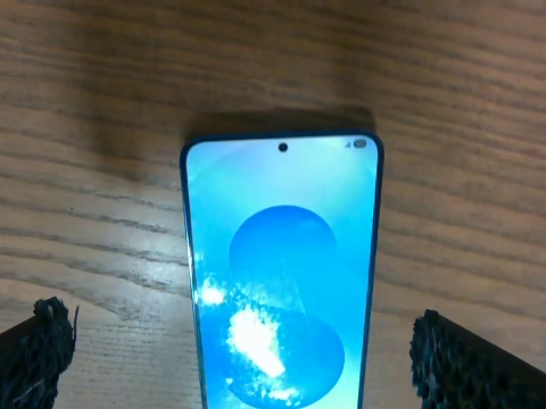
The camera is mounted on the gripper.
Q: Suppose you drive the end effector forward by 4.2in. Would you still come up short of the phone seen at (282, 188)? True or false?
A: false
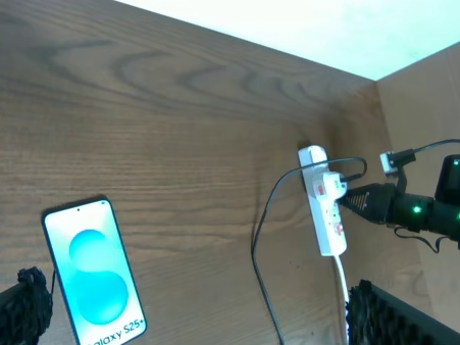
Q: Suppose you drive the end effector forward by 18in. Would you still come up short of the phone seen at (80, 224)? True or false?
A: false
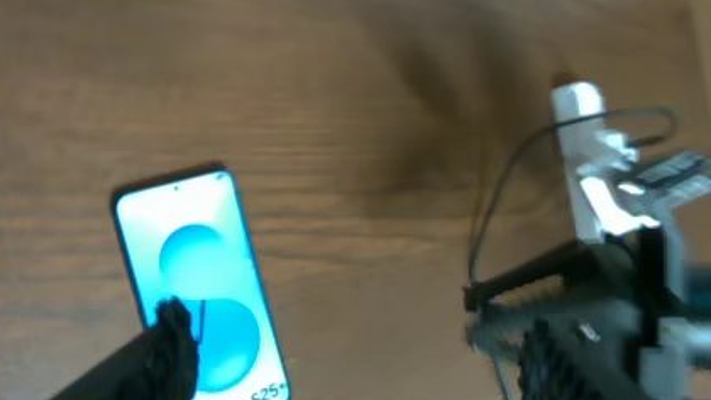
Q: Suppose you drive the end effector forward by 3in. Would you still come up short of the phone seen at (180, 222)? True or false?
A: true
